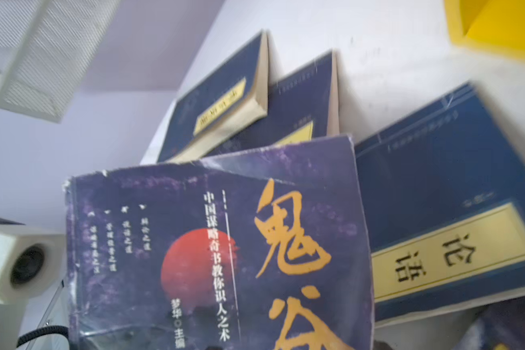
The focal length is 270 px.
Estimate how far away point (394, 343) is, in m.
0.18
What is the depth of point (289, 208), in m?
0.12
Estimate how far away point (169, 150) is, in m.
0.38
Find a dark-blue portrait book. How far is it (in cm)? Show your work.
Position in the image: (219, 251)
Edge pixels: (70, 300), (372, 292)
Span in the image = sqrt((372 - 70)^2 + (300 - 292)^2) = 302 px
True span: about 14.2 cm
Distance from the camera = focal length * true span / span in the image = 270 * 14.2 / 302 = 12.7 cm
